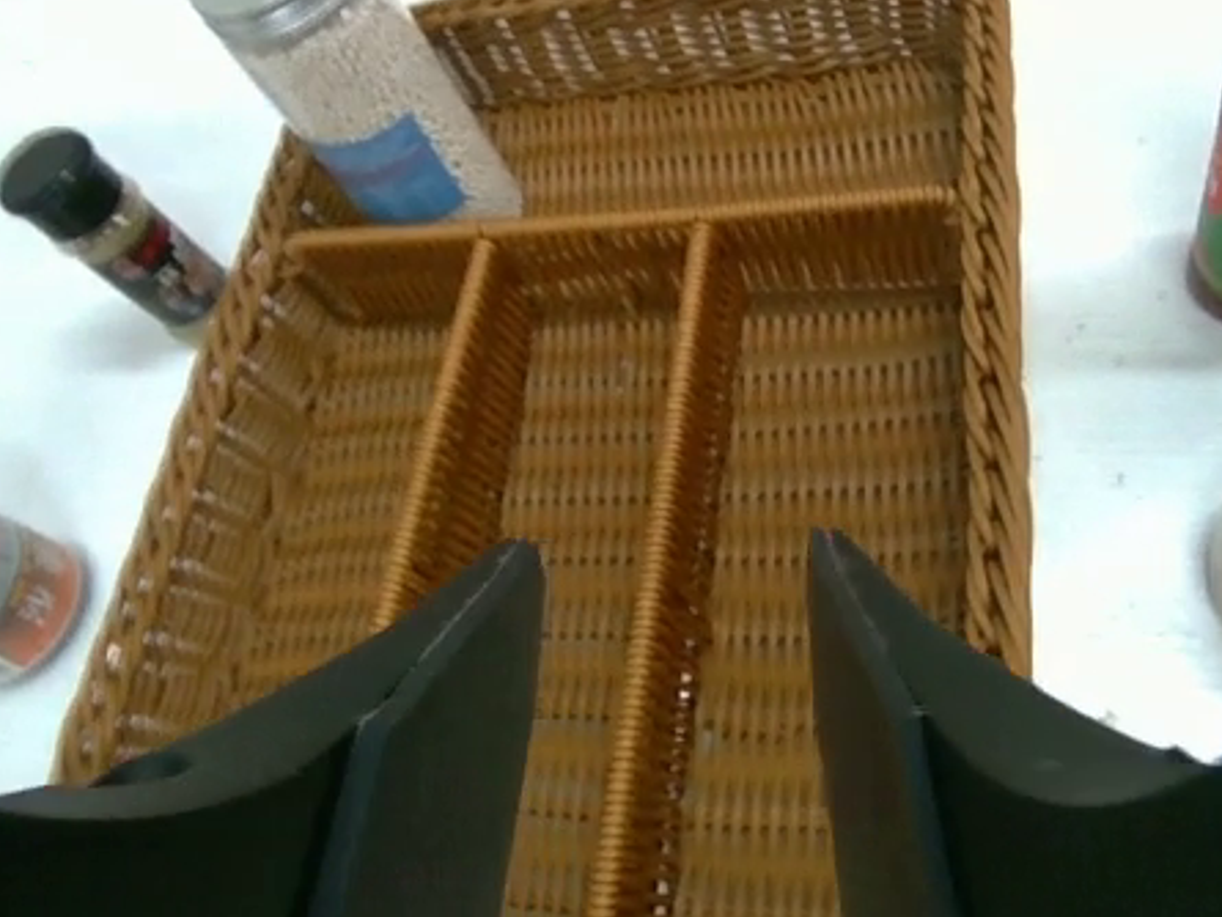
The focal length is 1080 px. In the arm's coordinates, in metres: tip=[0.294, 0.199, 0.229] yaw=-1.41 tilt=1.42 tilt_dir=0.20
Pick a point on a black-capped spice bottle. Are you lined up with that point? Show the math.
Black-capped spice bottle: at (53, 179)
Going straight down, the gripper lands at: (886, 824)
Offset right in the image ≈ -0.278 m
Offset up in the image ≈ 0.230 m
Image right, in the arm's axes = (cos(yaw), sin(yaw)) = (cos(-1.41), sin(-1.41)) = (0.160, -0.987)
Image up, in the arm's axes = (-sin(yaw), cos(yaw)) = (0.987, 0.160)
Move = offset right · image right + offset up · image up = -0.278 · (0.160, -0.987) + 0.230 · (0.987, 0.160) = (0.183, 0.311) m
Goal = tip + move = (0.294, 0.199) + (0.183, 0.311) = (0.477, 0.510) m
Length of the move = √(0.183² + 0.311²) = 0.361 m
Lined up (within 0.02 m)? 0.361 ≥ 0.02, so no
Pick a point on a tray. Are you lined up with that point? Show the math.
Tray: at (718, 314)
Going straight down, the gripper lands at: (886, 824)
Offset right in the image ≈ -0.038 m
Offset up in the image ≈ 0.166 m
Image right, in the arm's axes = (cos(yaw), sin(yaw)) = (cos(-1.41), sin(-1.41)) = (0.160, -0.987)
Image up, in the arm's axes = (-sin(yaw), cos(yaw)) = (0.987, 0.160)
Move = offset right · image right + offset up · image up = -0.038 · (0.160, -0.987) + 0.166 · (0.987, 0.160) = (0.158, 0.064) m
Goal = tip + move = (0.294, 0.199) + (0.158, 0.064) = (0.452, 0.263) m
Length of the move = √(0.158² + 0.064²) = 0.170 m
Lined up (within 0.02 m)? 0.170 ≥ 0.02, so no
